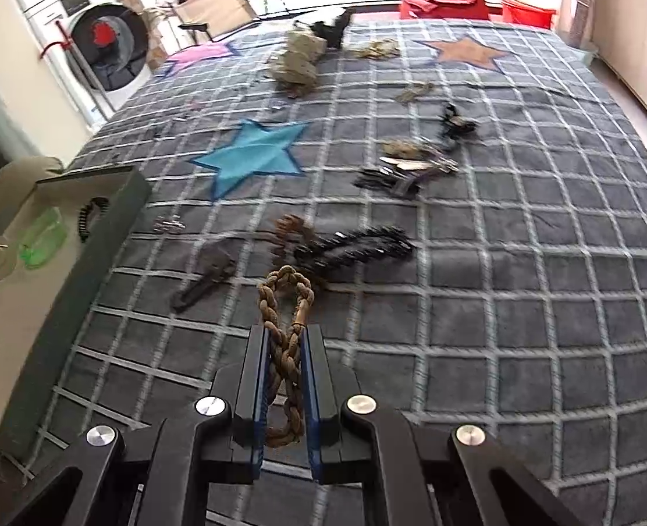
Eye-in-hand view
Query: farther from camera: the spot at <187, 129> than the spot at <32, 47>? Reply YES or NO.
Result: NO
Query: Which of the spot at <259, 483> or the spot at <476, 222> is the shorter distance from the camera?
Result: spot at <259, 483>
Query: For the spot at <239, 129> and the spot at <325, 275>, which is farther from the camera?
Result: spot at <239, 129>
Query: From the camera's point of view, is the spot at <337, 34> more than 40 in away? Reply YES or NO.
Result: NO
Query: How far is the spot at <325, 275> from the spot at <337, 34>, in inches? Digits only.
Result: 15.5
